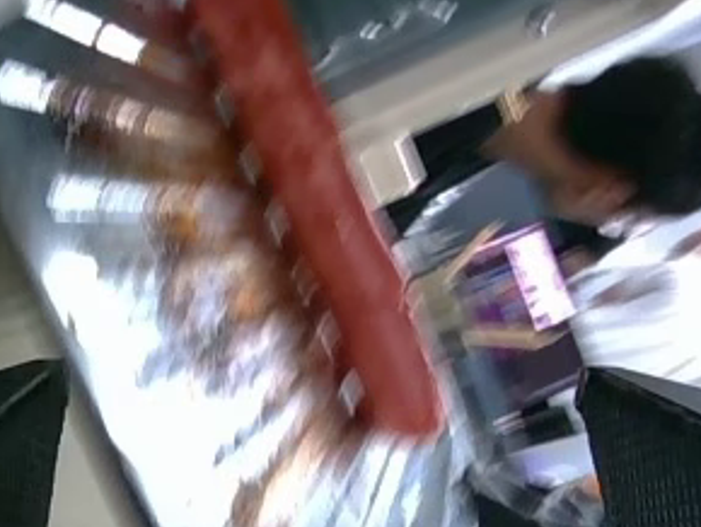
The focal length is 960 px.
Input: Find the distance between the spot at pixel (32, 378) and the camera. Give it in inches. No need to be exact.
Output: 4 in or so.
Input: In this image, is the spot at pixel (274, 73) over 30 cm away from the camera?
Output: No.
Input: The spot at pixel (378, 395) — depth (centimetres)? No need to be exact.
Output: Looks like 23 cm.
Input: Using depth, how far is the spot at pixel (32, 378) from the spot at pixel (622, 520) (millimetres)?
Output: It comes to 61 mm.
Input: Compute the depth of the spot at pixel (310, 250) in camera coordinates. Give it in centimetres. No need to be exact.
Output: Its depth is about 23 cm.
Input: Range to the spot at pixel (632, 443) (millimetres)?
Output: About 97 mm.
